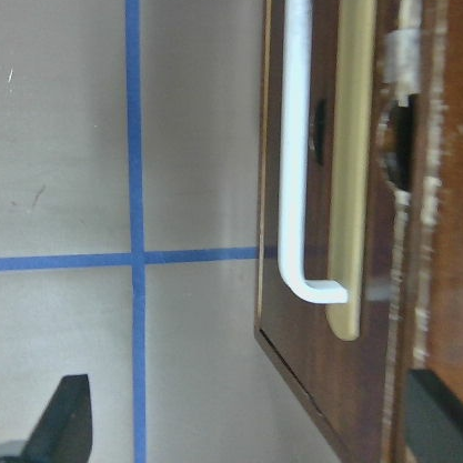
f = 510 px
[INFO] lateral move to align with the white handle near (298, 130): 3.0 cm to the right
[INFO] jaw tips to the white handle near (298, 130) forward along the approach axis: 8.7 cm
